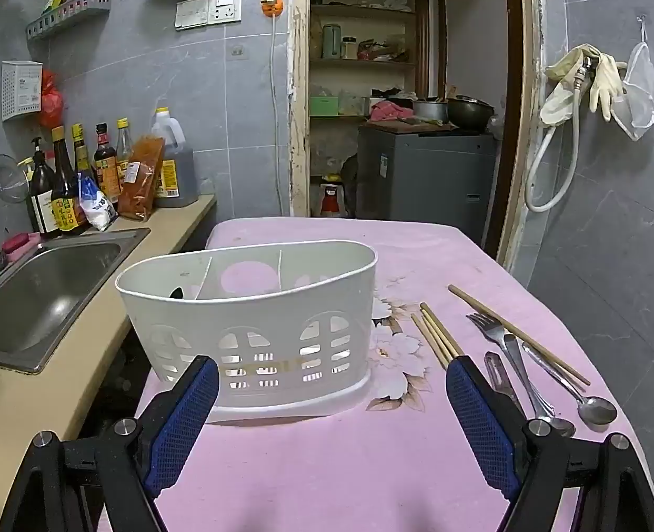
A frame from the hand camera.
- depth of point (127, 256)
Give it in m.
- 0.496 m
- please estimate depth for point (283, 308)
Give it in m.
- 0.193 m
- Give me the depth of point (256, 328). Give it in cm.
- 19.5 cm
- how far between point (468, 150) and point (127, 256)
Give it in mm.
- 1253 mm
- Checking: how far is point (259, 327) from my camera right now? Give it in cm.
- 19.5 cm
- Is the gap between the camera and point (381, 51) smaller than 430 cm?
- yes
